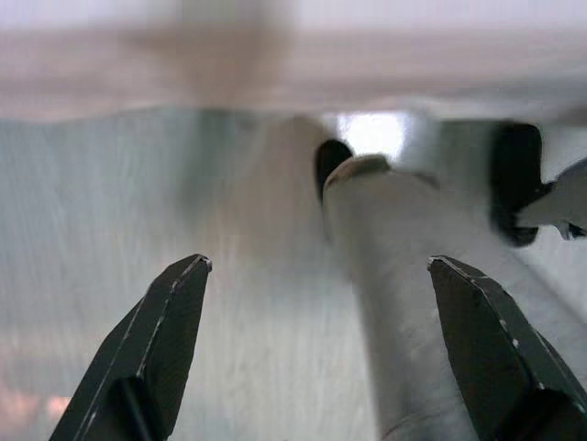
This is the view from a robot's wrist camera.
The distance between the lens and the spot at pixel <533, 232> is 0.578m.
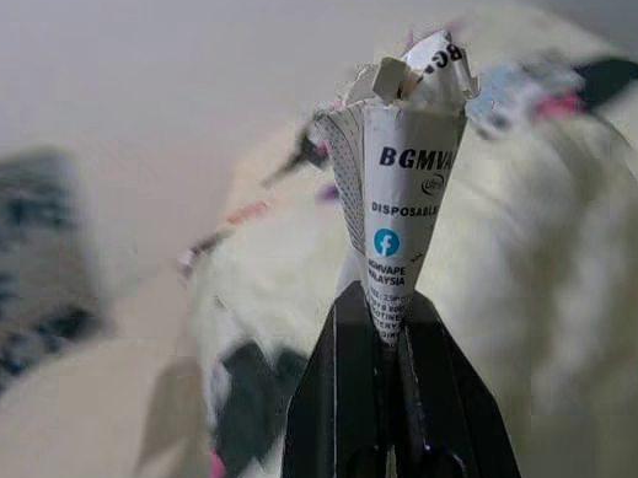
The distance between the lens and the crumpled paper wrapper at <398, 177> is 0.069m.
